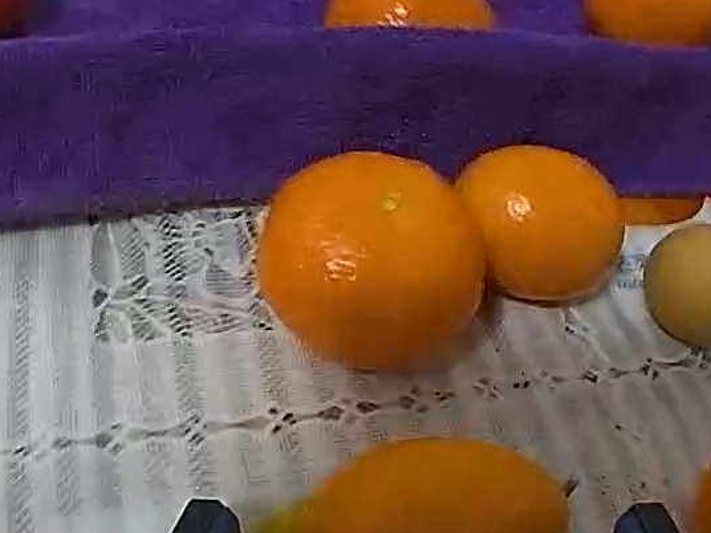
> Does the orange at x=370, y=256 measure less than 5 cm from side to side? Reply YES or NO.
YES.
> camera to the orange at x=370, y=256 distance pls
13.3 cm.
